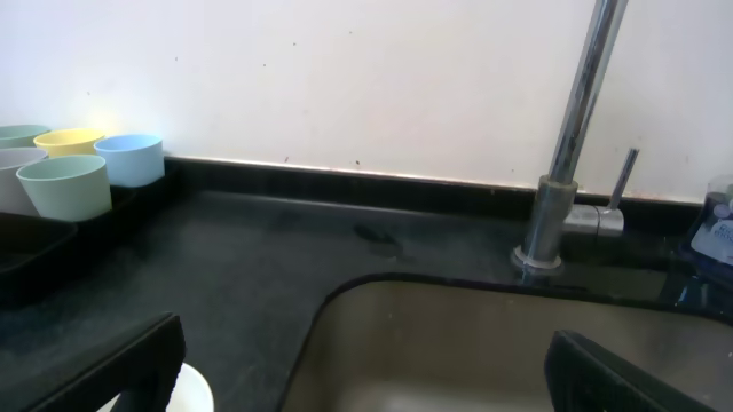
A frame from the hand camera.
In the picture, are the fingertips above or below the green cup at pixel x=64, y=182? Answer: below
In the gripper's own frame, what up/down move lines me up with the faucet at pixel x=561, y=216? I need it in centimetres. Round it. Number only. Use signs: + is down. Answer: 11
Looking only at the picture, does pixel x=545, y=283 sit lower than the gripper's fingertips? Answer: no
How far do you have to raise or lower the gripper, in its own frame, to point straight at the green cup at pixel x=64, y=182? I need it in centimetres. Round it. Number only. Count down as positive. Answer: 8
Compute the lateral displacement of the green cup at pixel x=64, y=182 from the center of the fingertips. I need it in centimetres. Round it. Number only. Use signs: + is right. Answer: -31
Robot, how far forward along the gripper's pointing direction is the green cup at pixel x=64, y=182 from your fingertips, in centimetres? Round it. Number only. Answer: 27
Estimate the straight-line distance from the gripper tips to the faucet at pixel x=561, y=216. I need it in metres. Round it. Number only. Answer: 0.34
